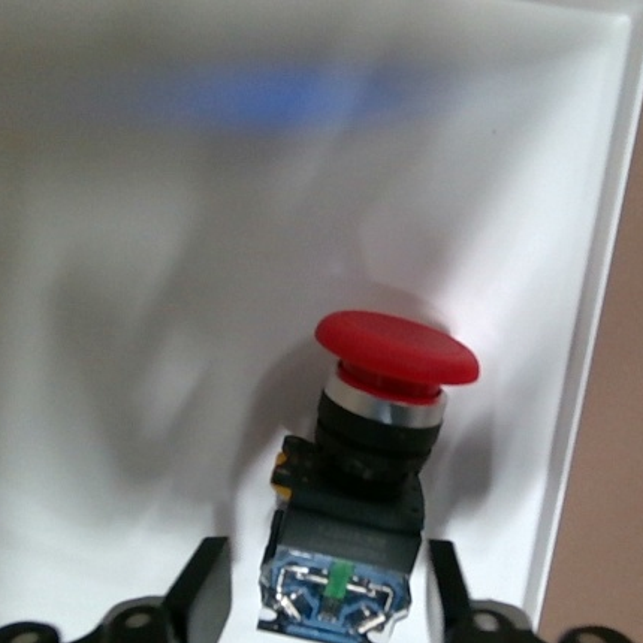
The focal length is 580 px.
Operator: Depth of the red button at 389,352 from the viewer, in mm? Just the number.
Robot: 153
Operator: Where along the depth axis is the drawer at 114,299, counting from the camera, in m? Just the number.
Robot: 0.173
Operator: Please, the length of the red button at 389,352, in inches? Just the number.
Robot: 1.8
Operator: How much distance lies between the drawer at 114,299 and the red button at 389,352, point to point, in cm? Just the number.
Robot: 8.6
